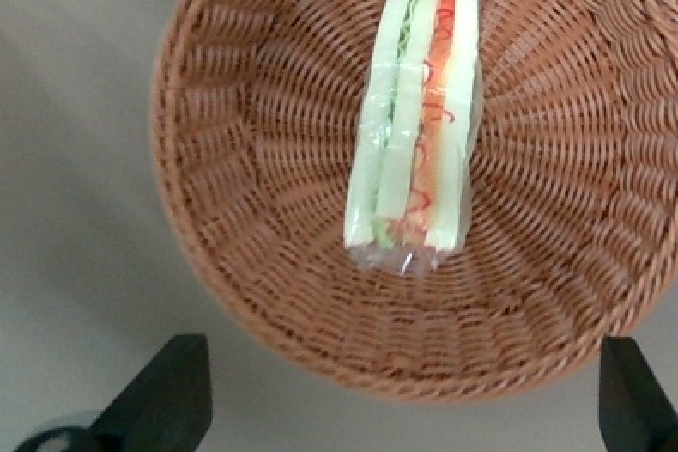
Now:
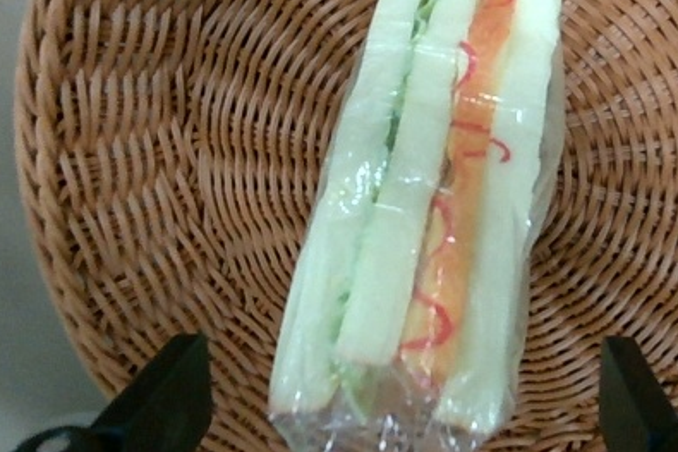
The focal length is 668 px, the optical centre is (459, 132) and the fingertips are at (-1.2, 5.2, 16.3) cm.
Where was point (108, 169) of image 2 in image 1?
[205, 150]
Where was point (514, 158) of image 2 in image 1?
[456, 120]
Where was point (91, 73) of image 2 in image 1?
[195, 89]
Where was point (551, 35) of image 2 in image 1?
[473, 54]
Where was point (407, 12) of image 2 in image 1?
[393, 45]
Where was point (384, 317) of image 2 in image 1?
[397, 199]
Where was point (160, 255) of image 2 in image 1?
[236, 205]
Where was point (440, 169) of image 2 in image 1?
[418, 127]
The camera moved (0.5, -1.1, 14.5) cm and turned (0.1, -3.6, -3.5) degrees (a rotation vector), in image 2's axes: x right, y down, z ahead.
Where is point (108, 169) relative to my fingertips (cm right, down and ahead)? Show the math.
In image 1: (205, 150)
Lens distortion: small
Without the rotation = (205, 150) rotated by (-0.1, 3.6, 3.5) degrees = (251, 137)
Parallax in x = 251 - 108 = 143 px
Pixels from centre = 251 - 459 = -208 px
Depth = (focal length · move right - pixels from centre · move ahead) / parallax = (668 · 0.5 - (-208) · 14.5) / 143 = (334 - (-3016)) / 143 = 3350 / 143 = 23.4 cm
Right of the camera = (x - centre x) · depth / focal length = (108 - 459) · 23.4 / 668 = -12.3 cm
Down from the camera = (y - centre y) · depth / focal length = (169 - 132) · 23.4 / 668 = 1.3 cm
Offset = (right, down, depth) - fingertips = (-12.3, 1.3, 23.4) - (-1.2, 5.2, 16.3) = (-11.1, -3.9, 7.1) cm
Would the fingertips close on that exact spot? no
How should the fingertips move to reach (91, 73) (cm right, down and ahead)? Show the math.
In image 1: (195, 89)
Lens distortion: small
Without the rotation = (195, 89) rotated by (-0.1, 3.6, 3.5) degrees = (245, 77)
Parallax in x = 245 - 91 = 154 px
Pixels from centre = 245 - 459 = -214 px
Depth = (focal length · move right - pixels from centre · move ahead) / parallax = (668 · 0.5 - (-214) · 14.5) / 154 = (334 - (-3103)) / 154 = 3437 / 154 = 22.3 cm
Right of the camera = (x - centre x) · depth / focal length = (91 - 459) · 22.3 / 668 = -12.3 cm
Down from the camera = (y - centre y) · depth / focal length = (73 - 132) · 22.3 / 668 = -2.0 cm
Offset = (right, down, depth) - fingertips = (-12.3, -2.0, 22.3) - (-1.2, 5.2, 16.3) = (-11.1, -7.2, 6.0) cm
Would the fingertips close on that exact spot? no
